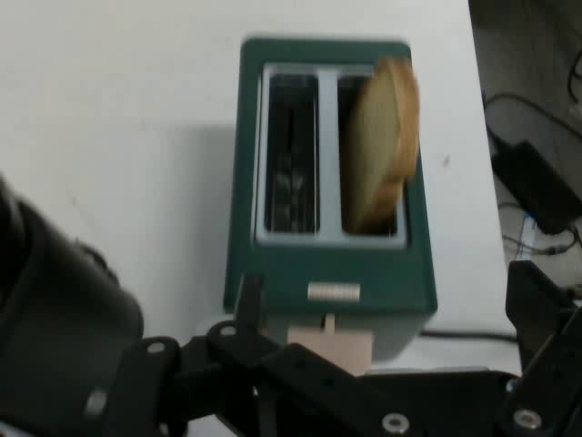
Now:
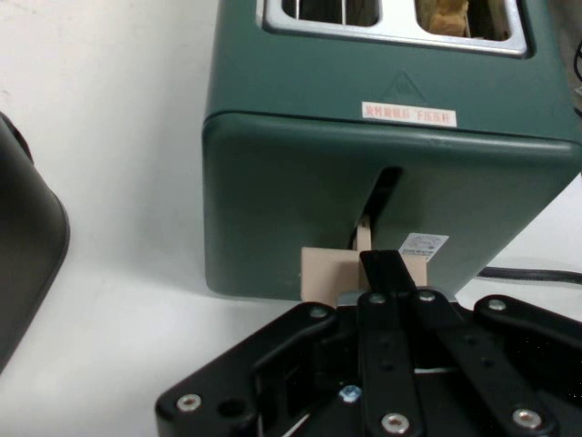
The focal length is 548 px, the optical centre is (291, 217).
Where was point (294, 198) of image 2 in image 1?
[278, 327]
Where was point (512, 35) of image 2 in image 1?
[398, 231]
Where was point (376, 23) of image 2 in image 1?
[318, 229]
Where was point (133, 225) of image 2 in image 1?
[184, 313]
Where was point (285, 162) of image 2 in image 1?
[269, 316]
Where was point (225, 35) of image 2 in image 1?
[234, 246]
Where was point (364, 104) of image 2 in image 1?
[309, 285]
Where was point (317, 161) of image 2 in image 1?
[287, 316]
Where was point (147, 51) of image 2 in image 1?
[186, 178]
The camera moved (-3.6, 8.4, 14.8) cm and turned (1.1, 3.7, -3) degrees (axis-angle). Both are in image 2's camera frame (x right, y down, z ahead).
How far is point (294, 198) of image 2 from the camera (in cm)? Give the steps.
Same point in image 1: (278, 327)
Lens distortion: small
With the camera's turn undone = (278, 327) rotated by (-1.1, -3.7, 3) degrees = (236, 337)
Shift in y = 337 - 198 = 139 px
Pixels from centre = 337 - 217 = 120 px
Depth = (focal length * move down - pixels from centre * move ahead) / shift = (548 * 8.4 - 120 * 14.8) / 139 = (4603.2 - 1776) / 139 = 2827.2 / 139 = 20.3 cm
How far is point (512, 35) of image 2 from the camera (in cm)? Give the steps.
Same point in image 1: (398, 231)
Lens distortion: small
With the camera's turn undone = (398, 231) rotated by (-1.1, -3.7, 3) degrees = (361, 246)
Shift in y = 246 - 35 = 211 px
Pixels from centre = 246 - 217 = 29 px
Depth = (focal length * move down - pixels from centre * move ahead) / shift = (548 * 8.4 - 29 * 14.8) / 211 = (4603.2 - 429.2) / 211 = 4174 / 211 = 19.8 cm
